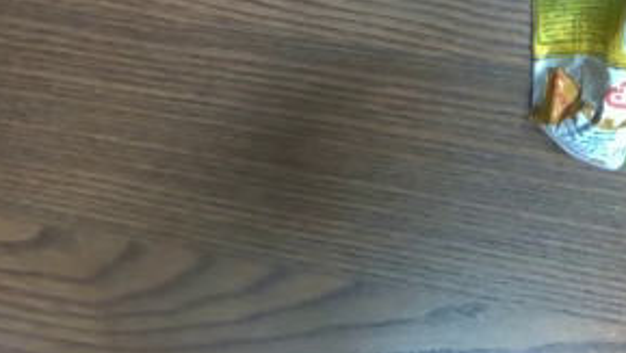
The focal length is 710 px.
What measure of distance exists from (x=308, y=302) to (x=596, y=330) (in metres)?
0.115

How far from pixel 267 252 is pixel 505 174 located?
0.100 meters

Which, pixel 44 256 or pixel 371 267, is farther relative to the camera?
pixel 44 256

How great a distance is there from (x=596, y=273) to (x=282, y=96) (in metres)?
0.137

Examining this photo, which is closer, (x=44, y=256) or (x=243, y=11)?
(x=243, y=11)

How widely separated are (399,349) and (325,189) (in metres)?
0.073

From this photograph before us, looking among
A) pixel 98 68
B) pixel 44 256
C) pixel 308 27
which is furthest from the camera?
pixel 44 256

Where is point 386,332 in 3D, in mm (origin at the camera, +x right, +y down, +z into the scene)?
(30, 63, 284)

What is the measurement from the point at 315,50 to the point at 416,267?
0.303ft

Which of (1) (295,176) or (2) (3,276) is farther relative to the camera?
(2) (3,276)

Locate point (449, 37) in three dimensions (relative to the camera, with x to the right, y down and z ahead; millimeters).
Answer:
(50, -50, 252)

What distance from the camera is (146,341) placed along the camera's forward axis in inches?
12.23

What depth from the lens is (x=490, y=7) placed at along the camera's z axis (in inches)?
9.68

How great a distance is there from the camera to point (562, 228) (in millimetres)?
258

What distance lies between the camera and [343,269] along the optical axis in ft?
0.925

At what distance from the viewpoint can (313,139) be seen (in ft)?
0.893

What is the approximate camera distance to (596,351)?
10.46 inches

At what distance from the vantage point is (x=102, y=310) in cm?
31.2

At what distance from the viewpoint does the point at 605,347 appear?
264 millimetres

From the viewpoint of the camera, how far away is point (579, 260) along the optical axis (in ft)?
0.850

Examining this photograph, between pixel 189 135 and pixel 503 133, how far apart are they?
122 mm

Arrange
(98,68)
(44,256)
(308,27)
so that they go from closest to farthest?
(308,27), (98,68), (44,256)

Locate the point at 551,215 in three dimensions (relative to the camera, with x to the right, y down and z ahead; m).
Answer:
(0.090, 0.015, 0.258)
